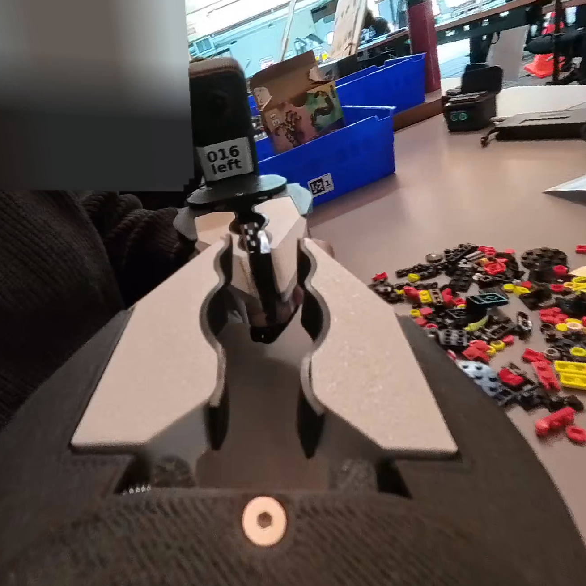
The distance between the lens and the screw located at (264,520) is 5.4 cm.
The z-distance from the camera to the surface at (571,464) is 19.8 cm.
Ranking the surface at (546,190) and the surface at (473,2) by depth, the farther comes out as the surface at (473,2).
Seen from the camera, the surface at (464,462) lies at a depth of 6.6 cm.
The real-world distance between the surface at (379,115) and the screw located at (264,520) is approximately 65.9 cm.
